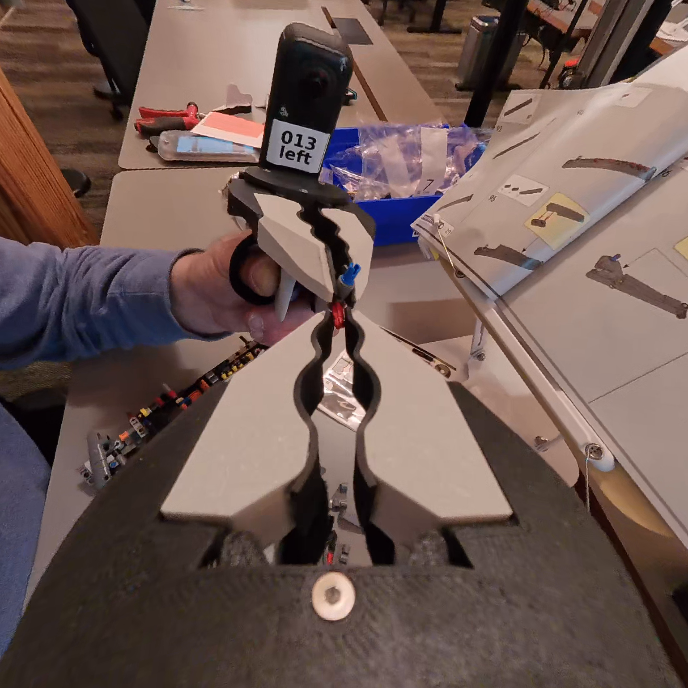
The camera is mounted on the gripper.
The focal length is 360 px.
depth of the point at 344,415 - 0.45 metres.
depth of the point at 325,94 - 0.23 metres.
depth of the point at 74,397 - 0.43 metres.
depth of the point at 15,356 - 0.38 metres.
depth of the point at 203,537 - 0.06 metres.
